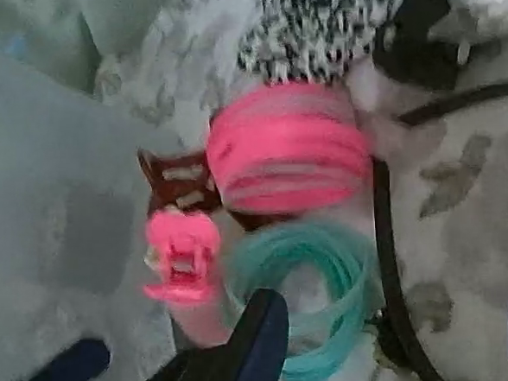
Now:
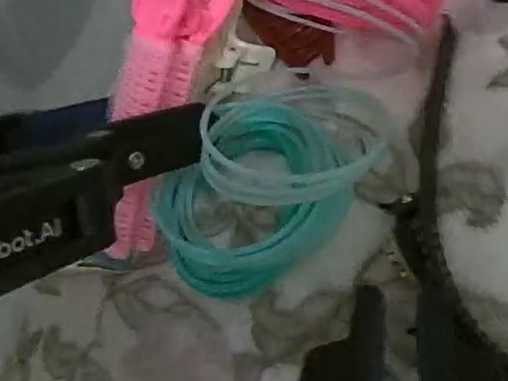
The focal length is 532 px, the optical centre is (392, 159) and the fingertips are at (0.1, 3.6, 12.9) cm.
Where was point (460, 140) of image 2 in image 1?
[411, 268]
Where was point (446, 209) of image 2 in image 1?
[418, 325]
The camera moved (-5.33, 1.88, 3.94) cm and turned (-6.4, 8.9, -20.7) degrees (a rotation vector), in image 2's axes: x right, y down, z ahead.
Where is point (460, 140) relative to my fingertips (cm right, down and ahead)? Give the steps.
In image 1: (411, 268)
Lens distortion: small
Without the rotation = (411, 268) rotated by (6.4, -8.9, 20.7) degrees = (301, 194)
Disparity in x = 301 - 460 = -159 px
Pixels from centre = 301 - 392 = -91 px
Depth = (focal length * move right - pixels from centre * move ahead) / disparity = (532 * (-5.33) - (-91) * 3.94) / (-159) = (-2835.56 - (-358.54)) / (-159) = -2477.02 / (-159) = 15.6 cm
Right of the camera = (x - centre x) * depth / focal length = (460 - 392) * 15.6 / 532 = 2.0 cm
Down from the camera = (y - centre y) * depth / focal length = (140 - 159) * 15.6 / 532 = -0.6 cm
Offset = (right, down, depth) - fingertips = (2.0, -0.6, 15.6) - (0.1, 3.6, 12.9) = (1.9, -4.2, 2.7) cm
Between the fingers? no
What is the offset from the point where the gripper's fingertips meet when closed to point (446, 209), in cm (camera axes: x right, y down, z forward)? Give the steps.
In image 1: (418, 325)
Lens distortion: small
Without the rotation = (418, 325) rotated by (6.4, -8.9, 20.7) degrees = (288, 248)
Disparity in x = 288 - 446 = -158 px
Pixels from centre = 288 - 392 = -104 px
Depth = (focal length * move right - pixels from centre * move ahead) / disparity = (532 * (-5.33) - (-104) * 3.94) / (-158) = (-2835.56 - (-409.76)) / (-158) = -2425.8 / (-158) = 15.4 cm
Right of the camera = (x - centre x) * depth / focal length = (446 - 392) * 15.4 / 532 = 1.6 cm
Down from the camera = (y - centre y) * depth / focal length = (209 - 159) * 15.4 / 532 = 1.4 cm
Offset = (right, down, depth) - fingertips = (1.6, 1.4, 15.4) - (0.1, 3.6, 12.9) = (1.5, -2.2, 2.5) cm
Between the fingers? no
